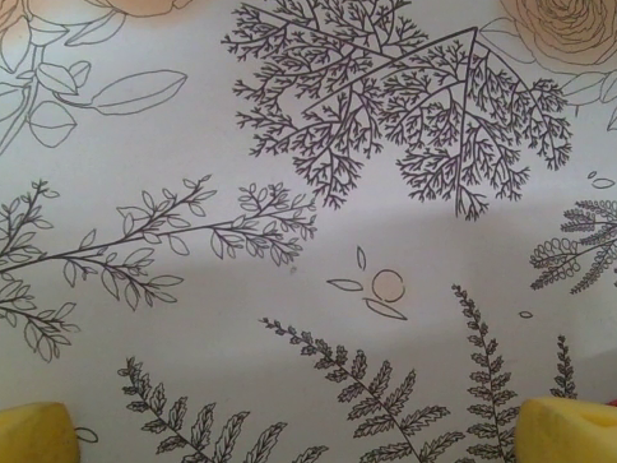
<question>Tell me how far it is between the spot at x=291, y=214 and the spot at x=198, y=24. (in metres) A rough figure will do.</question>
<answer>around 0.05m</answer>
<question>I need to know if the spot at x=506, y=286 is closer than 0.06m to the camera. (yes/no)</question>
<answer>no</answer>
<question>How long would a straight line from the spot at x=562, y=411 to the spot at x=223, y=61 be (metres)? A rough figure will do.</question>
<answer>around 0.10m</answer>
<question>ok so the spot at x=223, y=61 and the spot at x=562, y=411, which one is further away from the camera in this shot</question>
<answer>the spot at x=223, y=61</answer>
